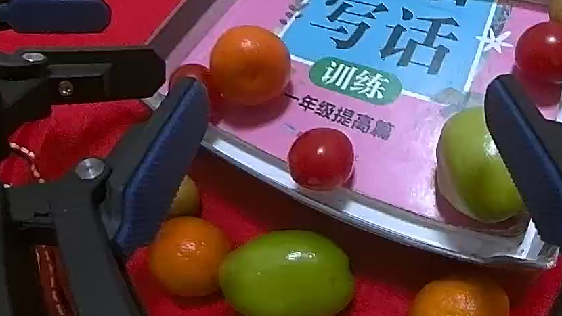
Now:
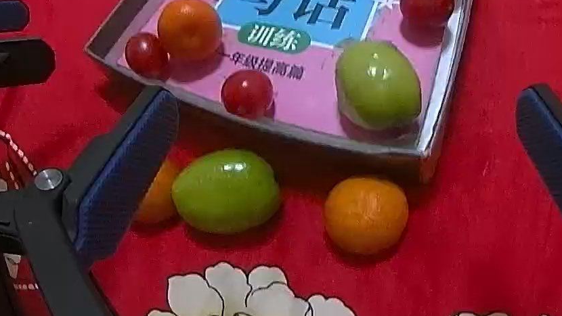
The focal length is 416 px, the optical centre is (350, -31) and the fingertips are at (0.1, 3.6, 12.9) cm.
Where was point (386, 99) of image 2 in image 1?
[507, 192]
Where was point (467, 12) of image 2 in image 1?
out of view
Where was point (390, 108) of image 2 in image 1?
[509, 202]
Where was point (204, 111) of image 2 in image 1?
[267, 182]
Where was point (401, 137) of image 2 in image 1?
[512, 227]
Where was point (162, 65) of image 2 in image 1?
[214, 105]
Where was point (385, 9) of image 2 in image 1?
[493, 52]
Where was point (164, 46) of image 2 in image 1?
[217, 85]
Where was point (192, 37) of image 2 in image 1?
[253, 79]
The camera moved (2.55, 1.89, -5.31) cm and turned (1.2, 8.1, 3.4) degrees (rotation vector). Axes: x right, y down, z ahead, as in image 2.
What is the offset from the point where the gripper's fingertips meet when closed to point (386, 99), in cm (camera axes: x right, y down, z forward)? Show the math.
In image 1: (507, 192)
Lens distortion: too large to triangulate
Depth ≈ 18.2 cm
Right of the camera ≈ 1.7 cm
Down from the camera ≈ 5.9 cm
Offset = (right, down, depth) - fingertips = (1.7, 5.9, 18.2) - (0.1, 3.6, 12.9) = (1.6, 2.3, 5.3) cm
Between the fingers? no
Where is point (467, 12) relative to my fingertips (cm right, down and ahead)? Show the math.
In image 1: out of view, so can't triangulate
Depth ≈ 22.4 cm
Right of the camera ≈ 6.5 cm
Down from the camera ≈ 2.4 cm
Offset = (right, down, depth) - fingertips = (6.5, 2.4, 22.4) - (0.1, 3.6, 12.9) = (6.4, -1.2, 9.5) cm
Between the fingers? no
